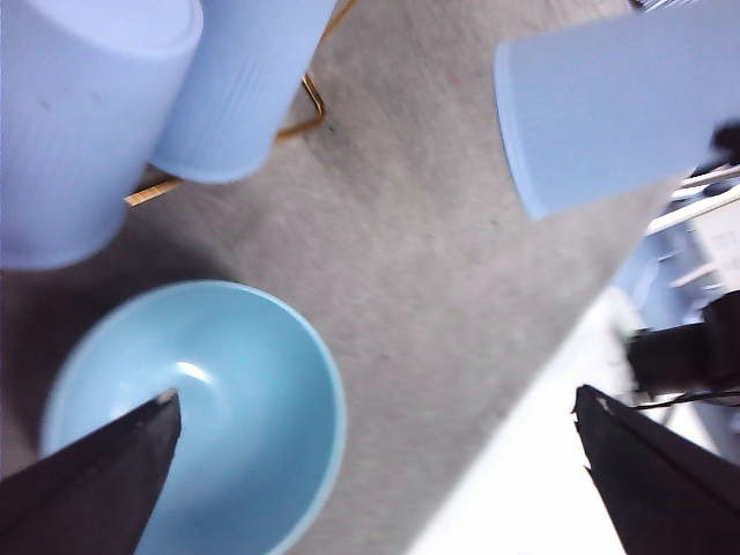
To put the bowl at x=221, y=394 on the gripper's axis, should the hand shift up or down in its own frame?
Down
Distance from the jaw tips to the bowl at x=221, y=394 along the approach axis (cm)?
12.4 centimeters
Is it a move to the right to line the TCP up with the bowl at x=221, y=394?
No
